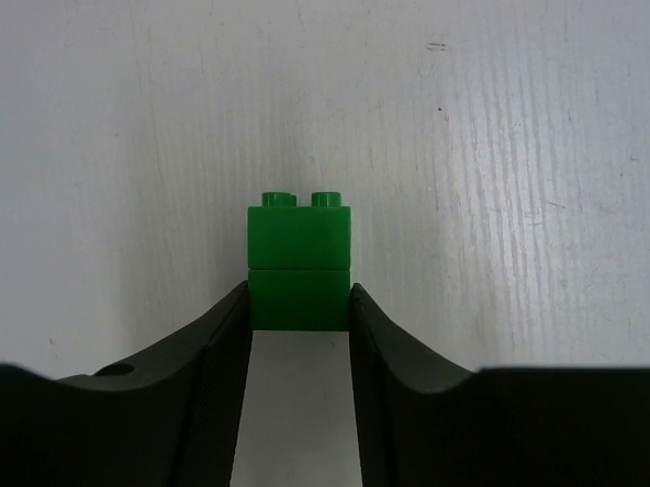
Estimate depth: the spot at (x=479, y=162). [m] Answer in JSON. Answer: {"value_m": 0.154}
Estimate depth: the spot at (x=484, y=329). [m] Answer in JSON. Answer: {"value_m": 0.157}
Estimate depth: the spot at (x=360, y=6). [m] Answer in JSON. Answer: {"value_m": 0.155}
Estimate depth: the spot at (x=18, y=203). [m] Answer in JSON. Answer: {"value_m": 0.174}
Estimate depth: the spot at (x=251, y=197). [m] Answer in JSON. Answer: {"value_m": 0.163}
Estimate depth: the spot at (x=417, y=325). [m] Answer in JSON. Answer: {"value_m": 0.160}
